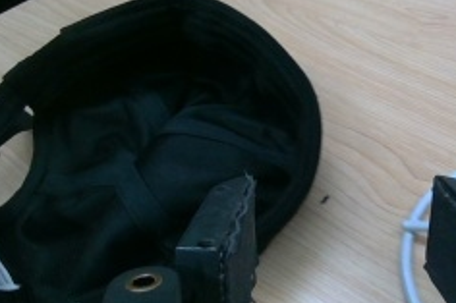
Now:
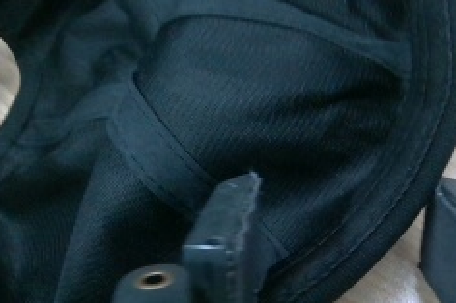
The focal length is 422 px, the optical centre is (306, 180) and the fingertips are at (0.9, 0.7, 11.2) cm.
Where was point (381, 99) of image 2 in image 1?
[278, 185]
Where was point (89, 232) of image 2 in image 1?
[94, 256]
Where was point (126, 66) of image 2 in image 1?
[124, 152]
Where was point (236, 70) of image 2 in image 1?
[194, 163]
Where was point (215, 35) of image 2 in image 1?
[184, 145]
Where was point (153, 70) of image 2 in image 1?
[146, 161]
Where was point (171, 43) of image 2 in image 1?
[158, 147]
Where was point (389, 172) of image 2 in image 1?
[280, 222]
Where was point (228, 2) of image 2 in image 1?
[193, 127]
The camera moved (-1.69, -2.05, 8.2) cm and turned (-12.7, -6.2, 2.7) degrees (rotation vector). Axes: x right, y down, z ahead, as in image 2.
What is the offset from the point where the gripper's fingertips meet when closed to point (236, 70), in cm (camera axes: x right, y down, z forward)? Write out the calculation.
Same point in image 1: (194, 163)
Lens distortion: small
Without the rotation = (194, 163) rotated by (12.7, 6.2, -2.7) degrees = (236, 73)
Disparity in y = 73 - 70 = 3 px, too small to triangulate
Estimated depth ≈ 10.1 cm
Right of the camera = (x - centre x) * depth / focal length = (236 - 306) * 10.1 / 422 = -1.7 cm
Down from the camera = (y - centre y) * depth / focal length = (70 - 180) * 10.1 / 422 = -2.6 cm
From the fingertips = (right, down, depth) - fingertips = (-1.7, -2.6, 10.1) - (0.9, 0.7, 11.2) = (-2.6, -3.3, -1.1) cm
Would closing now pinch that exact spot? no
